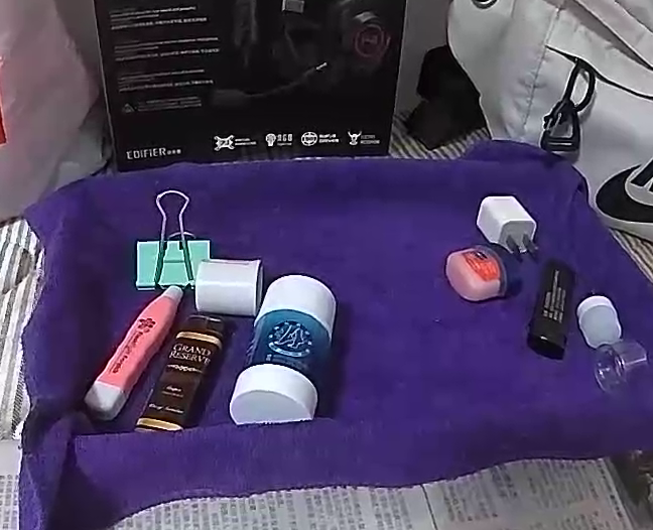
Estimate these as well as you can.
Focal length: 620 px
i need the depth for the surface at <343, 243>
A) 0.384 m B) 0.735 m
A)

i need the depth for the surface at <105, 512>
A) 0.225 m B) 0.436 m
A)

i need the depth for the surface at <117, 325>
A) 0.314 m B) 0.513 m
A)

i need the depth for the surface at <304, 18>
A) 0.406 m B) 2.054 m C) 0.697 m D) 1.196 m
A)

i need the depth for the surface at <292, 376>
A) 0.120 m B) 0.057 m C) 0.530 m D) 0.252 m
D)

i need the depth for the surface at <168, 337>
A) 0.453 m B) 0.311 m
B)

